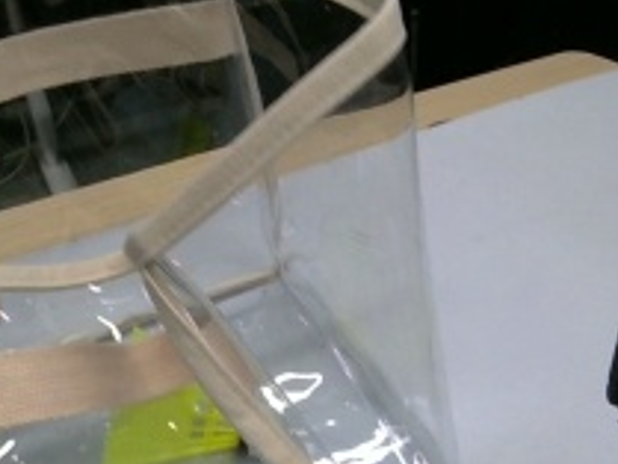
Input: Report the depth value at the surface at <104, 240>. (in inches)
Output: Roughly 16.6 in.
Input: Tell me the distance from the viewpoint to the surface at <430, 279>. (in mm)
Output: Roughly 380 mm.
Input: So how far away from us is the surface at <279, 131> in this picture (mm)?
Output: Roughly 166 mm.
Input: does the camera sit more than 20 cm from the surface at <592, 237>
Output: Yes.
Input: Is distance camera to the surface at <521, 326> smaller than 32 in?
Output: Yes.
